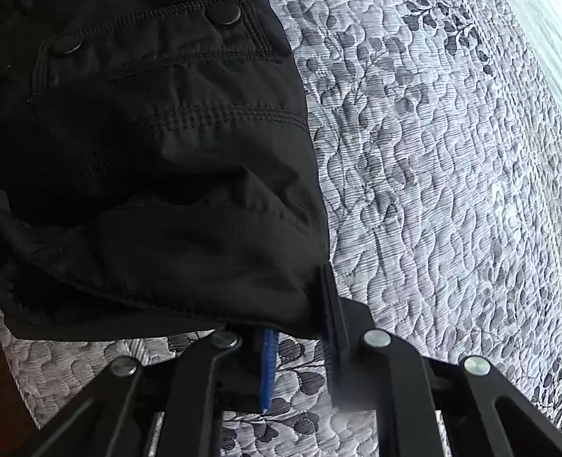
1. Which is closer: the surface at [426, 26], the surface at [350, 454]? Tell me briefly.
I'd say the surface at [350, 454].
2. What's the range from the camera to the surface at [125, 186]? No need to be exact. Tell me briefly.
Looks like 4 in.
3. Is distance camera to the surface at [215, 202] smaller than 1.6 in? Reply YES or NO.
NO
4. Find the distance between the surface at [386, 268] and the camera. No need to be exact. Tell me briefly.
Its depth is about 10 in.
